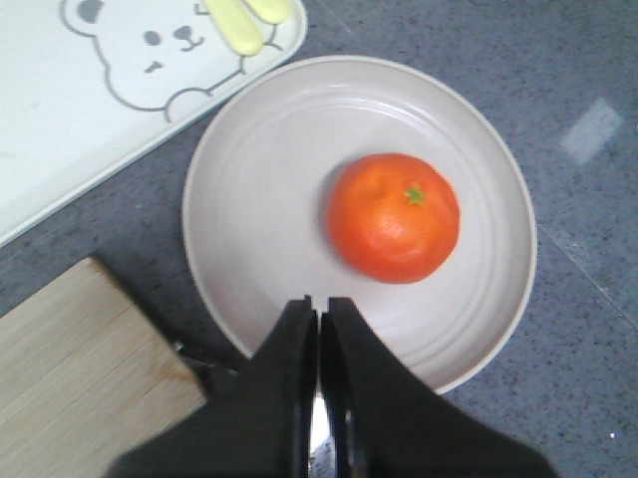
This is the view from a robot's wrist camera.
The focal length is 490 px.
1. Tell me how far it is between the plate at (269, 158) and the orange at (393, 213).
It comes to 8.7 cm.
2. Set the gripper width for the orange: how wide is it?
6.8 cm
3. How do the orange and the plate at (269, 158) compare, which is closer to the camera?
The orange, I think.
